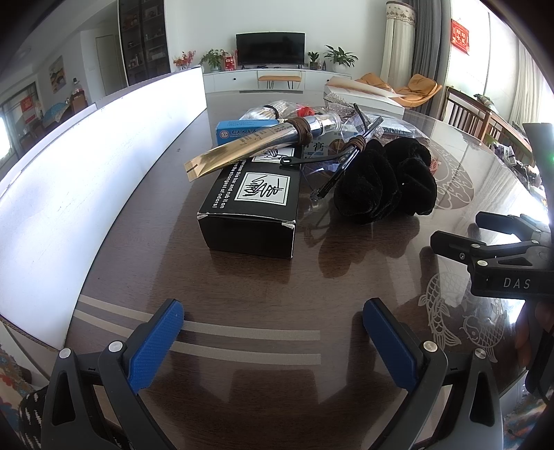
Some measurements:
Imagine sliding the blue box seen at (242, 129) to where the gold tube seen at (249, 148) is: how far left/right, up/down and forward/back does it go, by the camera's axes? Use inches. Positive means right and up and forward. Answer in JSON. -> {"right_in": 0.4, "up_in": -1.4, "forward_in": -1.2}
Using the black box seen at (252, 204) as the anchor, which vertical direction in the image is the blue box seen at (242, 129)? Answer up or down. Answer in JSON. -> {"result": "up"}
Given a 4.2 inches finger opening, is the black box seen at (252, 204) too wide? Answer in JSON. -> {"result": false}
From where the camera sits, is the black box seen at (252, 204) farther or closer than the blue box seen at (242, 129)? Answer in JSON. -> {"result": "closer"}
